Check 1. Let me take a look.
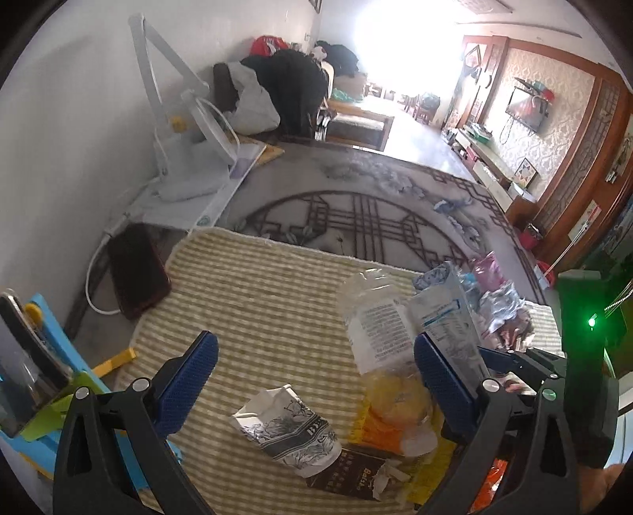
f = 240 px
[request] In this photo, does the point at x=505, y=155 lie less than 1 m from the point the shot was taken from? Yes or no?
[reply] No.
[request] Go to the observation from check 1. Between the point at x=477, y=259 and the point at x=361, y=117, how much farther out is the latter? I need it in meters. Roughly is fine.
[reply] It's 1.34 m deeper.
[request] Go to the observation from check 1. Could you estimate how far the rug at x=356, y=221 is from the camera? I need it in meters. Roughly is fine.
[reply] Around 0.40 m.
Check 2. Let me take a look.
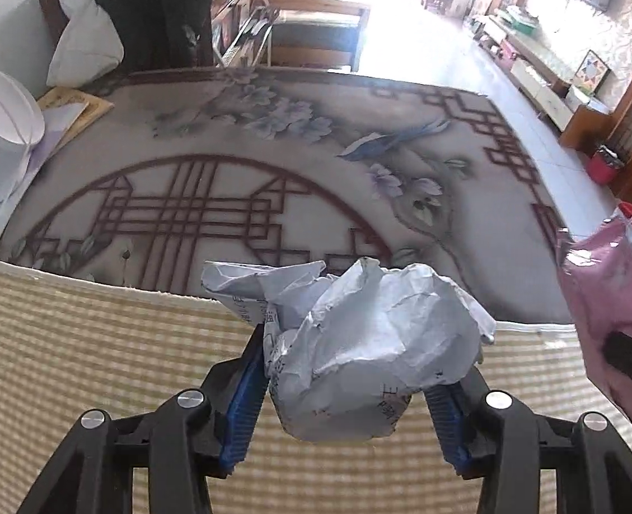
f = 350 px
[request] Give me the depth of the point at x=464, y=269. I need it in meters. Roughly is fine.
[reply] Maybe 0.31 m.
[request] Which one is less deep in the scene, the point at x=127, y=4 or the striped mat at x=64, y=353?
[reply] The striped mat at x=64, y=353 is the nearer one.
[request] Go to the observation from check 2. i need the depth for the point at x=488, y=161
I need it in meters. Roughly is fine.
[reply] It's roughly 0.41 m from the lens.
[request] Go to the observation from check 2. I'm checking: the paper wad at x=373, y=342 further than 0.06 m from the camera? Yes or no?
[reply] Yes.
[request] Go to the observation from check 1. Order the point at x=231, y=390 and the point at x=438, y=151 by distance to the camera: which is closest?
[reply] The point at x=231, y=390 is closest.
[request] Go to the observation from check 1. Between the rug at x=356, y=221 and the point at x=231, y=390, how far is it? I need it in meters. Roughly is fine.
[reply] That's roughly 0.31 m.
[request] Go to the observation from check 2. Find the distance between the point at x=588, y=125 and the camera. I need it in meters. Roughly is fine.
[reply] About 1.72 m from the camera.
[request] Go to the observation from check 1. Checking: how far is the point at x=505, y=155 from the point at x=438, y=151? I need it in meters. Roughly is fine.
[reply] They're about 1.02 m apart.
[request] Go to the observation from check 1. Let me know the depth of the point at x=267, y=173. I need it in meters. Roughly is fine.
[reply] The point at x=267, y=173 sits about 0.46 m away.
